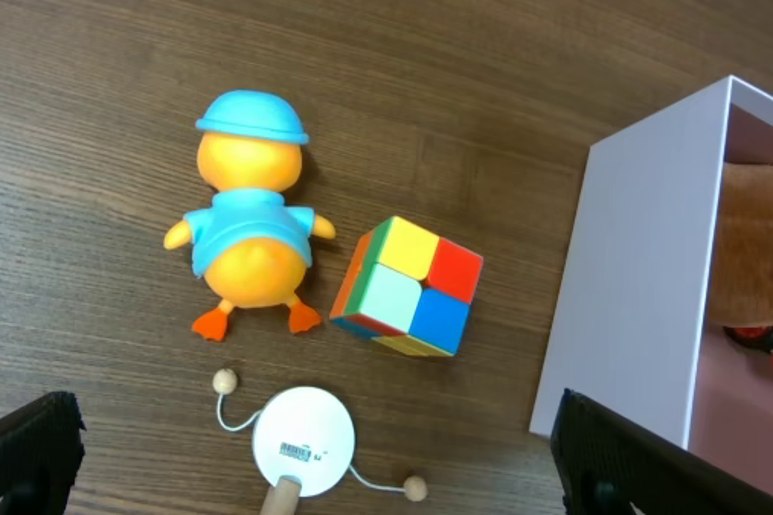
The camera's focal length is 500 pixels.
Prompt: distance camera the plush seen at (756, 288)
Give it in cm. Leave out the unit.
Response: 25.6

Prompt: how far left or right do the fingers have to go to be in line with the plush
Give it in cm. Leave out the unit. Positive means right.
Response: 22.9

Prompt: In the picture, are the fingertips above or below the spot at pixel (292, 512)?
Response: above

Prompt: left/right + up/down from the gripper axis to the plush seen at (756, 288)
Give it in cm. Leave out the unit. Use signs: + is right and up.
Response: (22.9, -6.2)

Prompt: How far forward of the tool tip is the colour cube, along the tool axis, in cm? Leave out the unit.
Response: 11.4

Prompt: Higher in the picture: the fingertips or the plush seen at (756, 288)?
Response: the plush seen at (756, 288)

